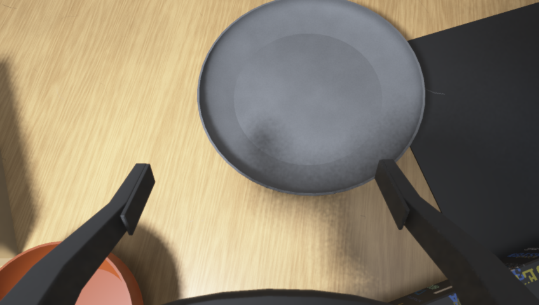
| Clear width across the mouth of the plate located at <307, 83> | 15.5 centimeters |
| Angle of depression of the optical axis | 72° |
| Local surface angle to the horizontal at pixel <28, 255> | 86° |
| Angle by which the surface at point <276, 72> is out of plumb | 90° |
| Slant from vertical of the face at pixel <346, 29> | 70° |
